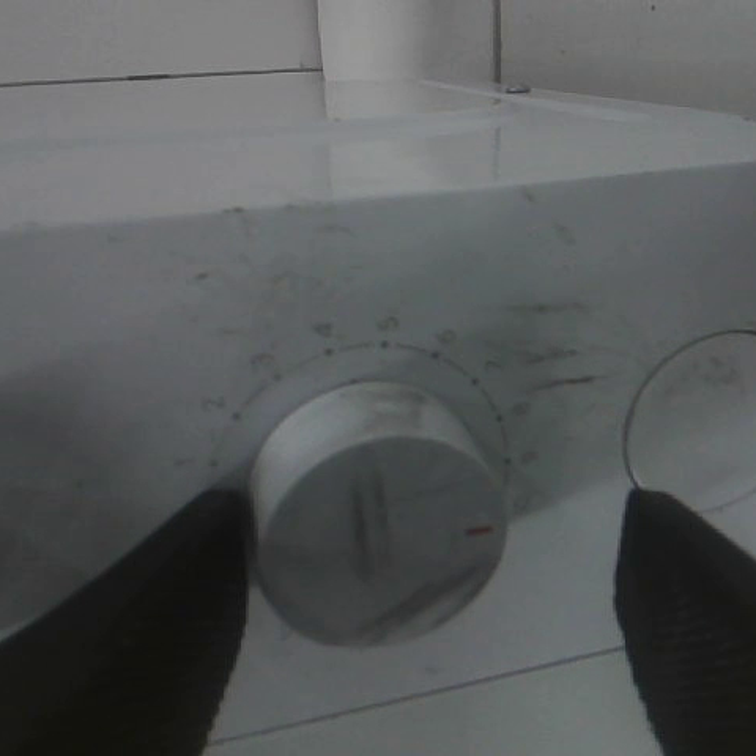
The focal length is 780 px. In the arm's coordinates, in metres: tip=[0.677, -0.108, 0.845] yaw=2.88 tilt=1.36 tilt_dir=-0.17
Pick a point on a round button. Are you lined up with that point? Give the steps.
Round button: at (709, 416)
Where the gripper would land, going straight down: (426, 552)
Gap right in the image ≈ -0.012 m (as if seen from straight overhead; perspective puts the point's pixel right of the landing spot)
Gap up in the image ≈ 0.011 m
Image right, in the arm's axes = (cos(yaw), sin(yaw)) = (cos(2.88), sin(2.88)) = (-0.966, 0.259)
Image up, in the arm's axes = (-sin(yaw), cos(yaw)) = (-0.259, -0.966)
Move = gap right · image right + gap up · image up = -0.012 · (-0.966, 0.259) + 0.011 · (-0.259, -0.966) = (0.009, -0.014) m
Target = tip + move = (0.677, -0.108) + (0.009, -0.014) = (0.686, -0.122) m
Length of the move = √(0.009² + (-0.014)²) = 0.017 m
Lined up (within 0.02 m)? 0.017 < 0.02, so yes
